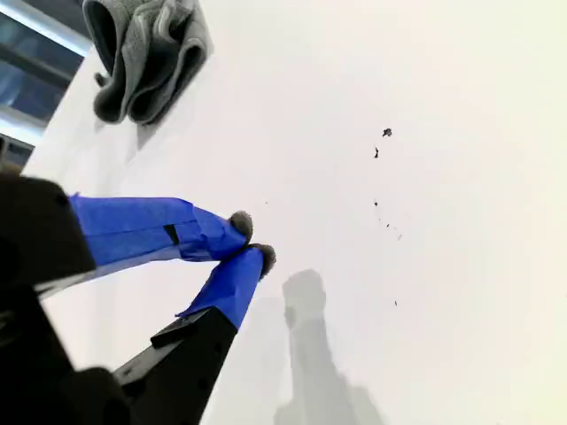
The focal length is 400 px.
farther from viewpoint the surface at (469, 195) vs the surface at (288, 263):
The surface at (288, 263)
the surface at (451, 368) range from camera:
4 in
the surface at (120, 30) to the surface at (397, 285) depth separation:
7 in
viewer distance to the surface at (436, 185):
5 in
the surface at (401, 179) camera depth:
6 in
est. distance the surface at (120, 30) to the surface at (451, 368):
13 in
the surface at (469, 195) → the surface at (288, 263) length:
3 in
